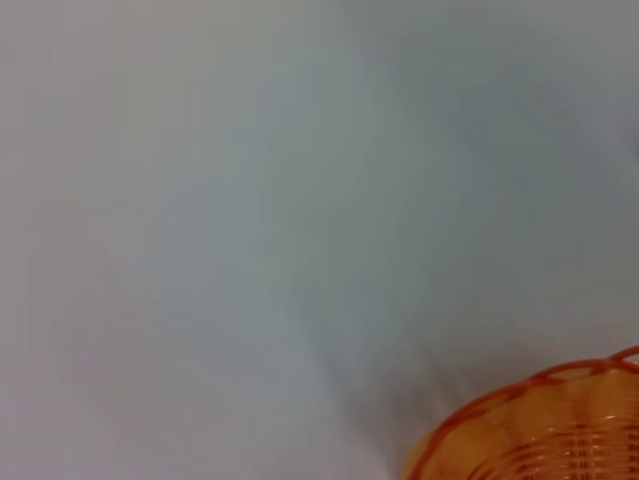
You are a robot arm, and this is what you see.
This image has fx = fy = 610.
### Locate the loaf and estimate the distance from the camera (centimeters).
No loaf in view.

